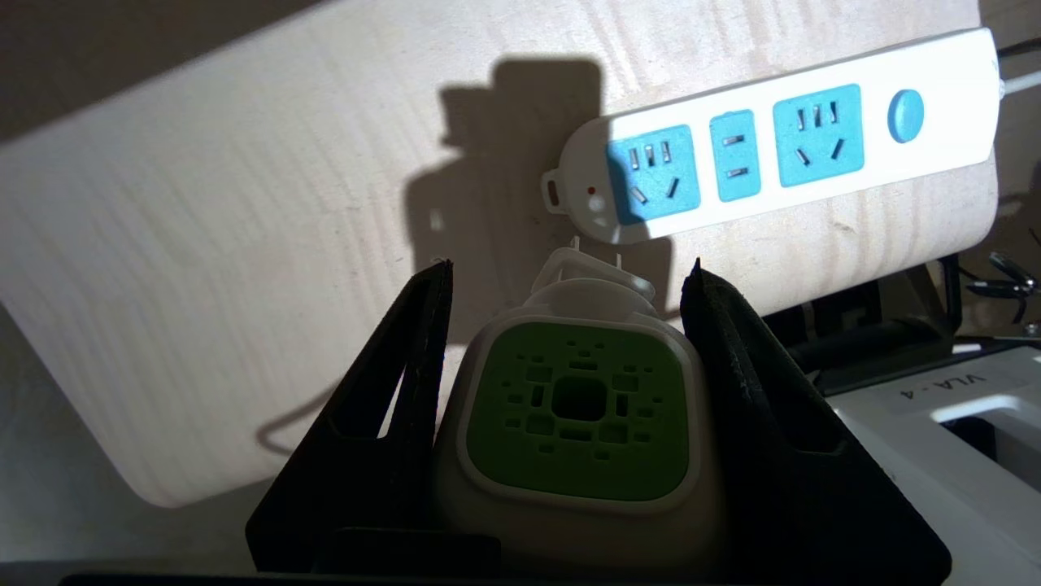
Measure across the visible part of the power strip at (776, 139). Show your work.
Real span ~ 5.2 cm
Endpoints: (762, 80), (792, 205)
Apparent span = sqrt((792 - 762)**2 + (205 - 80)**2) = 129 px
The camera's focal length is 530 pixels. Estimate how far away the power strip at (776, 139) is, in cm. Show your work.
Distance = focal length * real span / apparent span = 530 * 5.2 / 129 = 21.4 cm
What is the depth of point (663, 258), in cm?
25.3
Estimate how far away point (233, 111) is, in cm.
23.8
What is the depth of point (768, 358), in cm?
9.0
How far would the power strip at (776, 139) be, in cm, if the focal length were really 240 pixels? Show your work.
Distance = focal length * real span / apparent span = 240 * 5.2 / 129 = 9.7 cm
